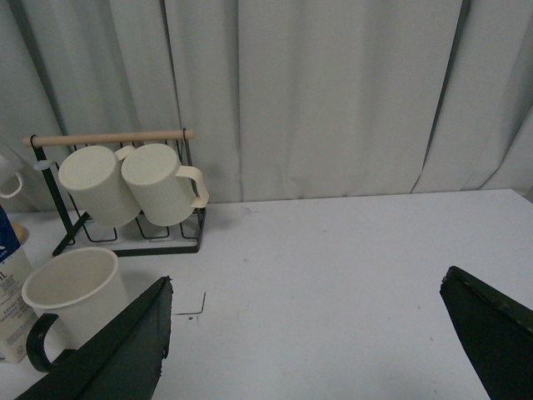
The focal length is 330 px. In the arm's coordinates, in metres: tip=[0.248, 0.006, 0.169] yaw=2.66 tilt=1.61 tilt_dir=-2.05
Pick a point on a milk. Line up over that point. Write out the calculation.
Milk: pixel (10, 287)
Where the gripper would land: below the image
Gap right in the image ≈ -0.278 m
Gap up in the image ≈ 0.181 m
Image right, in the arm's axes = (cos(yaw), sin(yaw)) = (cos(2.66), sin(2.66)) = (-0.886, 0.463)
Image up, in the arm's axes = (-sin(yaw), cos(yaw)) = (-0.463, -0.886)
Move = gap right × image right + gap up × image up = -0.278 × (-0.886, 0.463) + 0.181 × (-0.463, -0.886) = (0.163, -0.289) m
Target = tip + move = (0.248, 0.006) + (0.163, -0.289) = (0.411, -0.283) m
Length of the move = √(0.163² + (-0.289)²) = 0.332 m
Already lined up (within 0.02 m)? 0.332 ≥ 0.02, so no
